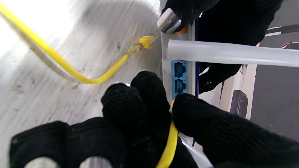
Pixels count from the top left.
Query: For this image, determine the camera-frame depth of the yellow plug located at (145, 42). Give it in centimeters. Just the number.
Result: 19
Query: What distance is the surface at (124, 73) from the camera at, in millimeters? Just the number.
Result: 174
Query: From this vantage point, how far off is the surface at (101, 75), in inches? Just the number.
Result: 6
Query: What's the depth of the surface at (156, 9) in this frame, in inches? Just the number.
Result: 9
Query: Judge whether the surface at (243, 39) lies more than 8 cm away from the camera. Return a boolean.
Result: True
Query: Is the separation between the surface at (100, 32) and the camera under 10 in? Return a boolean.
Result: True
